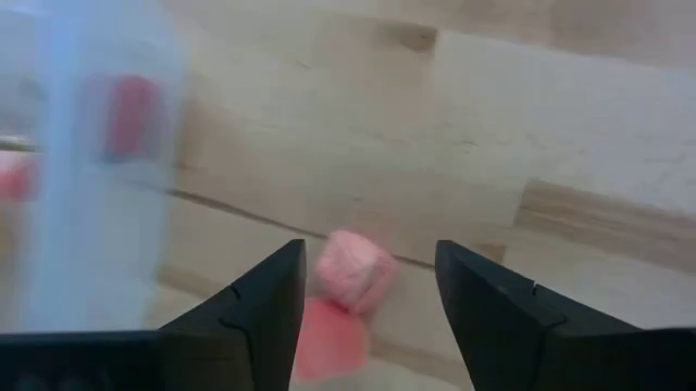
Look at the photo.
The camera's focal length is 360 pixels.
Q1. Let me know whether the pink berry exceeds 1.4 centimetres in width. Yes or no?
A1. yes

